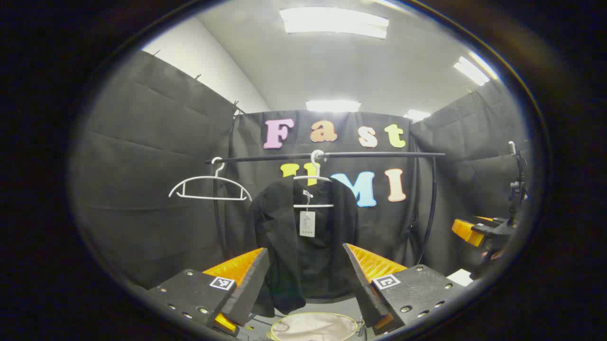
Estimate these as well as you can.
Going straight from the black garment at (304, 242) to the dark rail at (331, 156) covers 0.34m.
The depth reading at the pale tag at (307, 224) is 0.45m.
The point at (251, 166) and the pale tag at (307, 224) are 0.98m apart.
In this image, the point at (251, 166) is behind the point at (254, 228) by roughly 0.92m.
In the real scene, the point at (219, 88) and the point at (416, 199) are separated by 2.47m, point to point.
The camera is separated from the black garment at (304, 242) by 0.46m.
